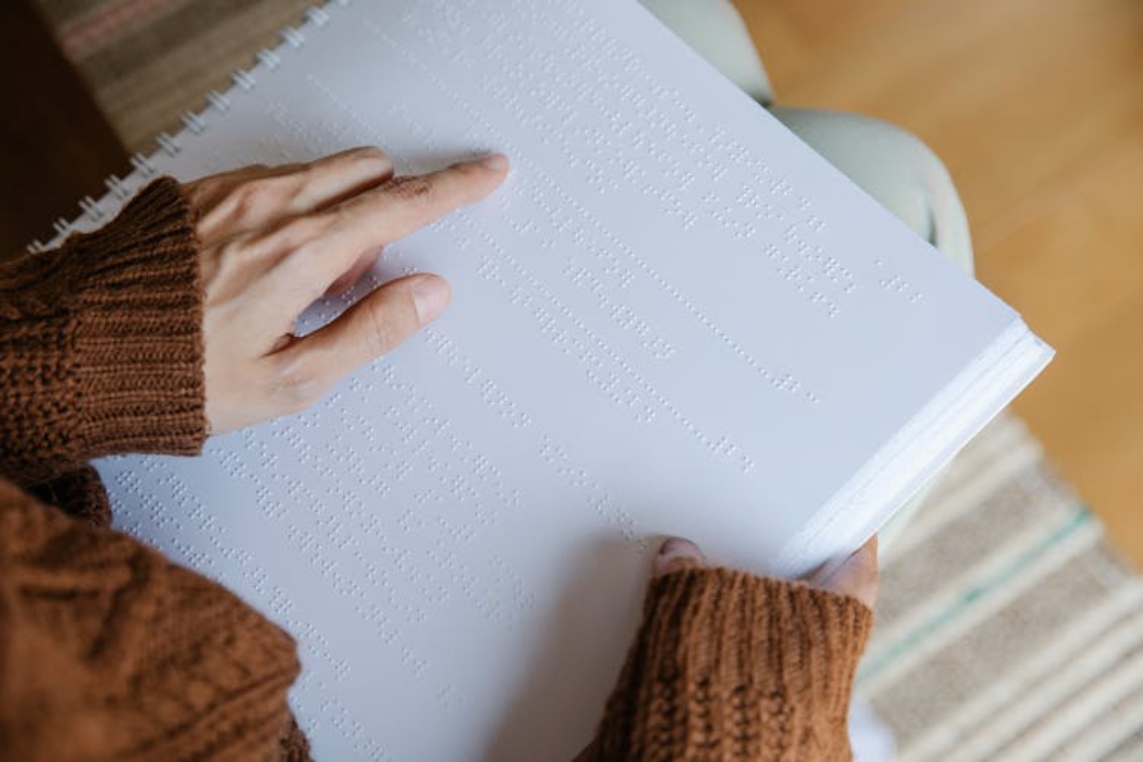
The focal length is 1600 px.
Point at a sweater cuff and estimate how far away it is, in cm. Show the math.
Position in the image: (139, 329)
Edges: (136, 451), (151, 183)
Apparent size = sqrt((151 - 136)**2 + (451 - 183)**2) = 268 px
Real size ~ 9.5 cm
Depth = focal length * real size / apparent size = 1600 * 9.5 / 268 = 56.7 cm
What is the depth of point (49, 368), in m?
0.55
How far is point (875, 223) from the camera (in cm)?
59.7
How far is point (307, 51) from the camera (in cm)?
65.5
